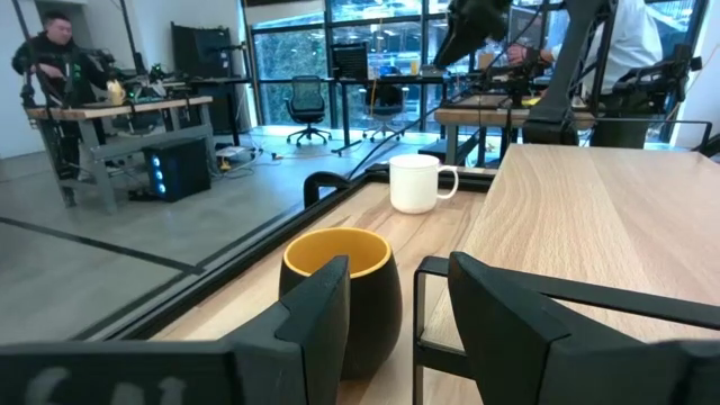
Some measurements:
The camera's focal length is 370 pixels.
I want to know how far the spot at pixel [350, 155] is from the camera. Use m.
4.61 meters

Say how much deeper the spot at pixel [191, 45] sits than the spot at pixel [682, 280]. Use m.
4.13 meters

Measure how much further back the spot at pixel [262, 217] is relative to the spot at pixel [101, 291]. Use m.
0.92 meters

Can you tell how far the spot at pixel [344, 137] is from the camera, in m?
5.09 meters

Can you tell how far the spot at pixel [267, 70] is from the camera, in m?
5.49 meters

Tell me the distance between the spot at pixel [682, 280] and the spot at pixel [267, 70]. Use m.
5.93 meters

